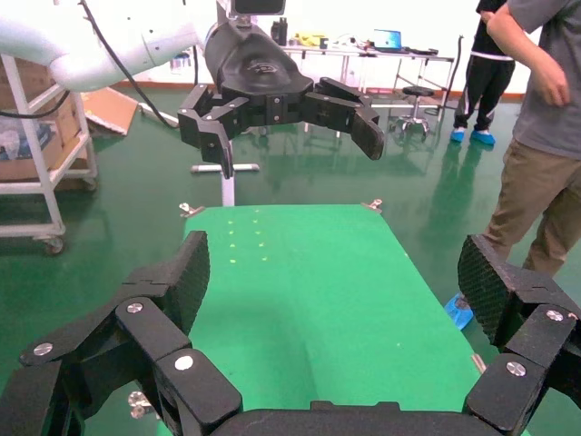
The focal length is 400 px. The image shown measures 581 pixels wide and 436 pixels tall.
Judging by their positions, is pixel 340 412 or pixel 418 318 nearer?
pixel 340 412

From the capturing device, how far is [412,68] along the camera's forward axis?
4196 mm

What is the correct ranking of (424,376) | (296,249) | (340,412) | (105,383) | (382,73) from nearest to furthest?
(340,412) < (105,383) < (424,376) < (296,249) < (382,73)

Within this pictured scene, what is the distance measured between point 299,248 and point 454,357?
0.487 metres

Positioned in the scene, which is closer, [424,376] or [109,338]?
[109,338]

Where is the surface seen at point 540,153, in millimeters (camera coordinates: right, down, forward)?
(766, -196, 1166)

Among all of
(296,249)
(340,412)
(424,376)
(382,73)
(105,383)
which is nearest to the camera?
(340,412)

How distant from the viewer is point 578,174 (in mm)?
1195

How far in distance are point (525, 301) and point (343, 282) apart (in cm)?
87.1

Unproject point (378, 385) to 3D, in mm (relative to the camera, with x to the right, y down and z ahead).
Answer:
(162, 310, 719)

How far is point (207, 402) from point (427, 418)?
1.57 inches

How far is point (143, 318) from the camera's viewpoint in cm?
9.8

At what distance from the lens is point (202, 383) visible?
0.257ft

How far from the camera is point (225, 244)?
44.12 inches

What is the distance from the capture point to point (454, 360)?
2.479 ft

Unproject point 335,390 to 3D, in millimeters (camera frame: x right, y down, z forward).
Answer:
(83, 315, 716)

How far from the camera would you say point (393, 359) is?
2.514 ft

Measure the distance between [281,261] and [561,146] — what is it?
2.933 ft

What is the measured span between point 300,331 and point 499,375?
0.791 meters

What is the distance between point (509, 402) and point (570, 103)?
130.3 centimetres

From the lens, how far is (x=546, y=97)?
3.462 feet

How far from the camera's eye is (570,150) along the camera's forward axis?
112.4cm
